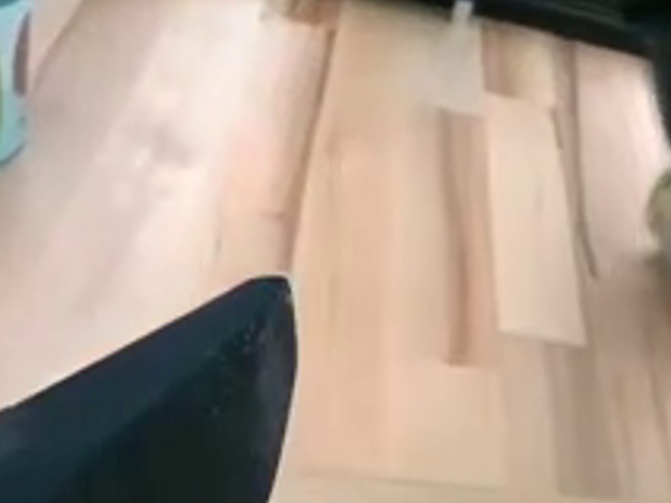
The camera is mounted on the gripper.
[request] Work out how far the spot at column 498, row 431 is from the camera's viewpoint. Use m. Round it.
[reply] About 0.41 meters.
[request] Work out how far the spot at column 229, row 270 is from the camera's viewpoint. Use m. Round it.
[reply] About 0.46 meters.
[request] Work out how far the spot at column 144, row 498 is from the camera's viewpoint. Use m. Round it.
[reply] About 0.08 meters.
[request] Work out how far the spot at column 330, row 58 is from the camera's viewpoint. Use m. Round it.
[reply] About 0.61 meters.
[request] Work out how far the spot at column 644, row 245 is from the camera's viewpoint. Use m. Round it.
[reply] About 0.53 meters.
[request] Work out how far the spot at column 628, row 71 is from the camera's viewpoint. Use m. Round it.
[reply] About 0.68 meters.
